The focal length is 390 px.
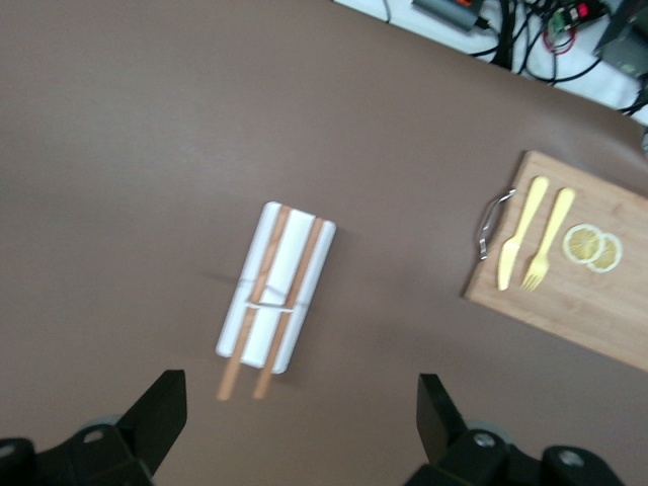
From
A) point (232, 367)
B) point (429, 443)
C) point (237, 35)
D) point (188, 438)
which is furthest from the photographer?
point (188, 438)

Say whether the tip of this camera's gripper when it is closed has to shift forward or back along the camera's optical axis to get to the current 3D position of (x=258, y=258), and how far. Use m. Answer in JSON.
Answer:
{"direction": "forward", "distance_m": 0.408}

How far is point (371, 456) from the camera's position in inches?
24.12

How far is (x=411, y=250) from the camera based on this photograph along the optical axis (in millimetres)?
591

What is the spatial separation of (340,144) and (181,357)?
0.398 meters

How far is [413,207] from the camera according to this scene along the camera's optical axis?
586 millimetres

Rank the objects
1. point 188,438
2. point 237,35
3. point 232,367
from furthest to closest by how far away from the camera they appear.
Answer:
point 188,438 > point 237,35 > point 232,367

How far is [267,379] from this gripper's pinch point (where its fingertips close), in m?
0.352

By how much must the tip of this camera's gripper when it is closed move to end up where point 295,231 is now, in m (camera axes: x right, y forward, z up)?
(-0.034, 0.381, 0.084)

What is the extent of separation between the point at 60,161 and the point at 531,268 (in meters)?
0.706

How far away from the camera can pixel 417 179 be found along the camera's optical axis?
583 mm

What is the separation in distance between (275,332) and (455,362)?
0.295 m

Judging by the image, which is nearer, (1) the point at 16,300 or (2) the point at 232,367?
(2) the point at 232,367

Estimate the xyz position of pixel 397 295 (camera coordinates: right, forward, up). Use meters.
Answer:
(0.106, 0.595, -0.072)

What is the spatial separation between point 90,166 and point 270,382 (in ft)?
1.357

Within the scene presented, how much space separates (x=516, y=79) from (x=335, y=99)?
271 mm

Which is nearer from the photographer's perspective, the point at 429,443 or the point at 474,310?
the point at 429,443

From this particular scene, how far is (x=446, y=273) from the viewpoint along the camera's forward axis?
0.595 metres

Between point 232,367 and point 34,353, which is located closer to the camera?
point 232,367

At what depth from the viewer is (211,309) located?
1.923ft

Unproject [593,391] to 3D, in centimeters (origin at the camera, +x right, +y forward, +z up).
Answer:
(42.4, 61.8, -22.9)

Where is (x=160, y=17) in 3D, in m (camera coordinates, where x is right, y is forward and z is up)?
(-0.236, 0.551, 0.326)

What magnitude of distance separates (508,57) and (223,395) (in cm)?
61.8

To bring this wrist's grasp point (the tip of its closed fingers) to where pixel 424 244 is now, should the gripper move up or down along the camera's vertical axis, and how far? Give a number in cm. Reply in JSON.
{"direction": "up", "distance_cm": 6.7}

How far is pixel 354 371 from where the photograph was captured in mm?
602

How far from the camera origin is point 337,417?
0.606 m

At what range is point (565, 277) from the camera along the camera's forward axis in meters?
0.586
